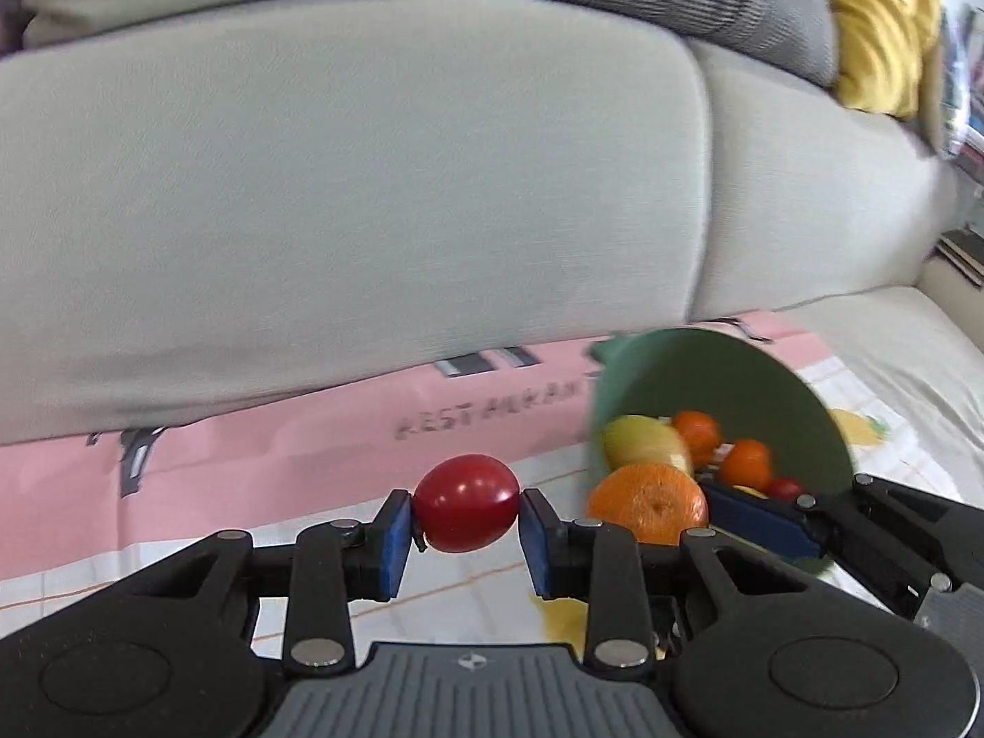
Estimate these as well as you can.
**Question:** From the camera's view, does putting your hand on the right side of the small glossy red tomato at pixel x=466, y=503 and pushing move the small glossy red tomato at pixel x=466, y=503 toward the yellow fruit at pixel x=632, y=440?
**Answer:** no

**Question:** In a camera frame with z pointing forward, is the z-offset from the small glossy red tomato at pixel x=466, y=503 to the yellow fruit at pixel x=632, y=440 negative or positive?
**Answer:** positive

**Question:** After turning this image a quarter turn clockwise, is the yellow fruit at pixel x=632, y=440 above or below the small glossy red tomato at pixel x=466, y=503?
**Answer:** below

